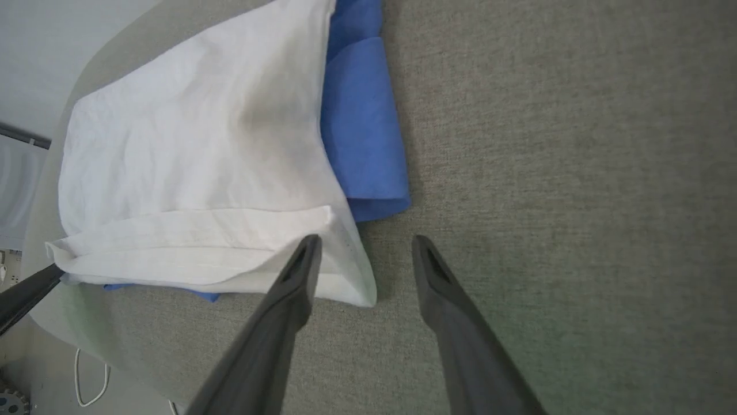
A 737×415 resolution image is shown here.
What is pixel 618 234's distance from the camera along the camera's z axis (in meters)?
0.09

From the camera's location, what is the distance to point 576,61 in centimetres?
10.6

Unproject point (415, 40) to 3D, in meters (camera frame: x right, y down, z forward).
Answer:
(0.024, -0.083, 0.140)

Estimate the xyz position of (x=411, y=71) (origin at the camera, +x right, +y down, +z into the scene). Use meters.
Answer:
(0.022, -0.066, 0.139)

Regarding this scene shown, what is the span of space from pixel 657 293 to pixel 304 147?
0.15m

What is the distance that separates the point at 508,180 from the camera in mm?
112

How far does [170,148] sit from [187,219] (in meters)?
0.06

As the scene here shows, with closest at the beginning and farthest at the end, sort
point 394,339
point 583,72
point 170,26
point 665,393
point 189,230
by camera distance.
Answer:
point 665,393 → point 583,72 → point 394,339 → point 189,230 → point 170,26

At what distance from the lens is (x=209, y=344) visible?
0.631 feet

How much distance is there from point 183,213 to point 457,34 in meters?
0.20

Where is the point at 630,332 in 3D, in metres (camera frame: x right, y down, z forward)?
(0.086, 0.041, 0.088)

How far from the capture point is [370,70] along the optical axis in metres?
0.14

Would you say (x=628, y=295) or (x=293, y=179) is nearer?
(x=628, y=295)

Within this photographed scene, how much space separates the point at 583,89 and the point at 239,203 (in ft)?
0.58

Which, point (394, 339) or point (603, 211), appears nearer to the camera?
point (603, 211)

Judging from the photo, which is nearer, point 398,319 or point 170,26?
point 398,319

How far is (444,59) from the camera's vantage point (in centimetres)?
13.1

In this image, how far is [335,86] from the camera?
0.497 ft

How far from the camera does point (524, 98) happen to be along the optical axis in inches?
4.43

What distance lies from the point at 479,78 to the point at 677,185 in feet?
0.26

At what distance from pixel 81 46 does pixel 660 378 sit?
1.12 metres

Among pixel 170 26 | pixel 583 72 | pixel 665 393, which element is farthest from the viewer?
pixel 170 26

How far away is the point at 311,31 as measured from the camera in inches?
5.96
